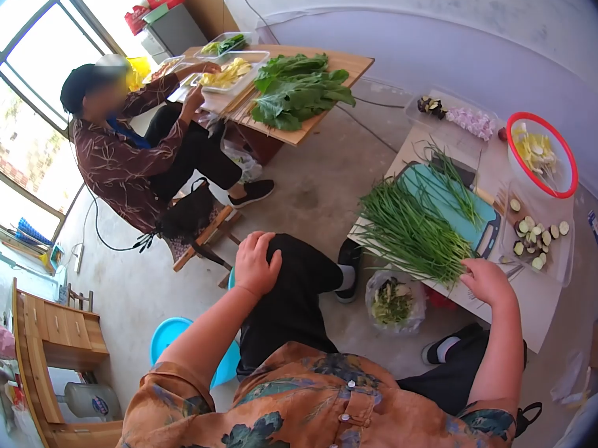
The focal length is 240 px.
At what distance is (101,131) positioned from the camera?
0.58 m

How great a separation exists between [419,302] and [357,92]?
46.04 inches

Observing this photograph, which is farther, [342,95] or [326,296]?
[326,296]

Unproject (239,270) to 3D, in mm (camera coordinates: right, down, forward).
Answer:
(-125, 99, 501)

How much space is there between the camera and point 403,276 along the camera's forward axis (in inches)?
32.84

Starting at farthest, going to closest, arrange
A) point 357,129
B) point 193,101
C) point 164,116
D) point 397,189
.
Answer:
1. point 357,129
2. point 164,116
3. point 193,101
4. point 397,189

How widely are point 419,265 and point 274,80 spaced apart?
71.3 centimetres

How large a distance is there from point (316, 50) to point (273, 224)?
808mm

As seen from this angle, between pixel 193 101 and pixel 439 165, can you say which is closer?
pixel 439 165

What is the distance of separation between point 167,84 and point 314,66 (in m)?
0.66

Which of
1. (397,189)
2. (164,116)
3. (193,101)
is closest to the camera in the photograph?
(397,189)

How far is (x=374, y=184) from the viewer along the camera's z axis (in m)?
0.77

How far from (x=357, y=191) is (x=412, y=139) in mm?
368

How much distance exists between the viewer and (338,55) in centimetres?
79.6

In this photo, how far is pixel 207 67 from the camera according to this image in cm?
92.4

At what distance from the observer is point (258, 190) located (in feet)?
3.86

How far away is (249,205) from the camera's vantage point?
122.5 cm

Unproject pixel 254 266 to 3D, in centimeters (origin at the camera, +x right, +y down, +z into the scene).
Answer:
(-8.9, 8.7, 48.5)

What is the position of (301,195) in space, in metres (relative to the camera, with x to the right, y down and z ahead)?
(0.014, -0.135, 1.155)

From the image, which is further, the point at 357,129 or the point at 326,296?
the point at 357,129

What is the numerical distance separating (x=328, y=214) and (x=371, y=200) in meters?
0.36

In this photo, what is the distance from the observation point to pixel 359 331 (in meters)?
0.86

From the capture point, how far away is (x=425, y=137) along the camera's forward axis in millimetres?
757
